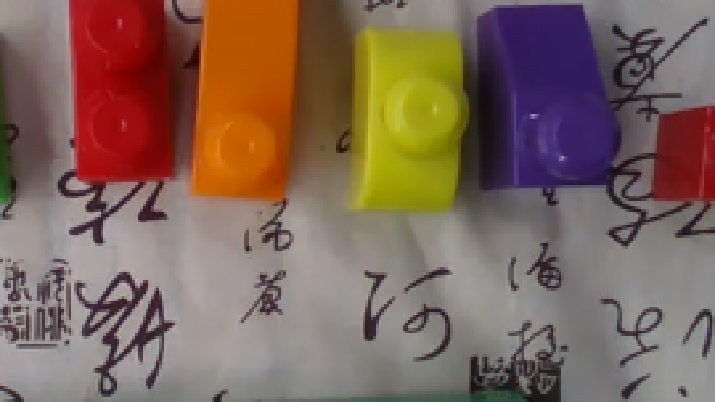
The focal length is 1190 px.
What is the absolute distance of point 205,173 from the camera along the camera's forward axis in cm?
37.3

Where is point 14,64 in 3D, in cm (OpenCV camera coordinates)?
(-12.0, -4.9, 41.1)

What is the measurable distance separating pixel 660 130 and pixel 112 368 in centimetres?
21.1

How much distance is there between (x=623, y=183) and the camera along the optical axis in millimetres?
446

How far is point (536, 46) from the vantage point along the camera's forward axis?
0.41 m

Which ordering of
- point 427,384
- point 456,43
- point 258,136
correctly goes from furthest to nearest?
point 427,384 → point 456,43 → point 258,136

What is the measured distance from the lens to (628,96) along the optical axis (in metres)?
0.45

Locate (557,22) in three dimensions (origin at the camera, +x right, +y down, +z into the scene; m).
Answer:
(0.066, -0.060, 0.420)

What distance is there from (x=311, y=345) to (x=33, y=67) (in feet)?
0.46

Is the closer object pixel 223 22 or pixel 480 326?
pixel 223 22

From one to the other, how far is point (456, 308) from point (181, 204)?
0.343ft

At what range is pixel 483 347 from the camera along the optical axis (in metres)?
0.44

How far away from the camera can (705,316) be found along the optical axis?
449 millimetres

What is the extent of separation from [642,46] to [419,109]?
0.11 m

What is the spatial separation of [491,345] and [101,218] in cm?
14.6

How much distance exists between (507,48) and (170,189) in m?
0.12

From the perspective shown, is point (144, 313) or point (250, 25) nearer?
point (250, 25)

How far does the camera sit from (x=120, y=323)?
41.4 centimetres

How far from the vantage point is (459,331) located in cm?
43.5

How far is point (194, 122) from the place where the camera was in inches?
16.50

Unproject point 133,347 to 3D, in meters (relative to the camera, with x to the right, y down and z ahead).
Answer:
(-0.078, 0.052, 0.413)

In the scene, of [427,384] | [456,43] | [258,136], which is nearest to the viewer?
[258,136]

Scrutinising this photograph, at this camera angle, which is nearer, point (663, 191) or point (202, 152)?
point (202, 152)
